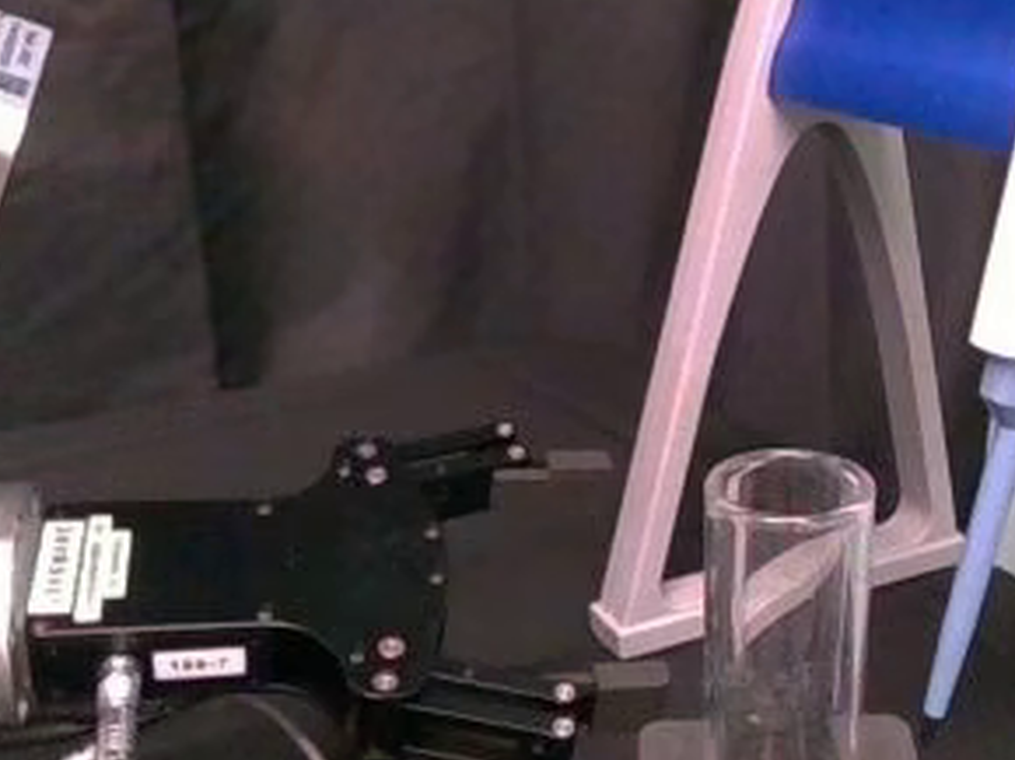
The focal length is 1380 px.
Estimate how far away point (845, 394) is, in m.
0.959
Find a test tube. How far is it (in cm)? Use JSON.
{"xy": [806, 642], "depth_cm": 13.6}
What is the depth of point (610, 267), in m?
0.873
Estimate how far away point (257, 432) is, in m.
0.714
